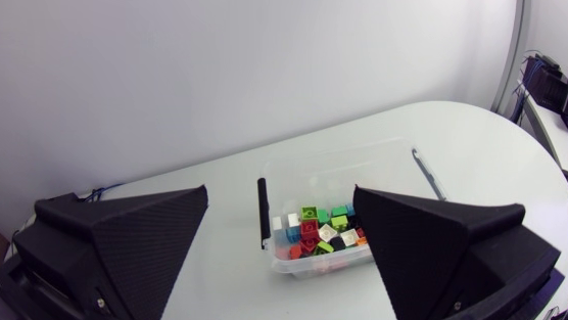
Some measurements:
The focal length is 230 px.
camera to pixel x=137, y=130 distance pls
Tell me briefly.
20.9 in from the camera.
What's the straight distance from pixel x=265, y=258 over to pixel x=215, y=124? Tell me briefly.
About 14.4 in, straight-line.
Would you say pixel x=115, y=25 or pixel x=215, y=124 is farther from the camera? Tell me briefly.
The farther one is pixel x=215, y=124.
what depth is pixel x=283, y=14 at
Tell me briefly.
Roughly 17.8 in from the viewpoint.
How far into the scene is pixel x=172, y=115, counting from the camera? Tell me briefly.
About 21.2 in.
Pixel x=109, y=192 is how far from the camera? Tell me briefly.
Close to 23.9 in.
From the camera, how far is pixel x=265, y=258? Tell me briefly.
Roughly 17.6 in.
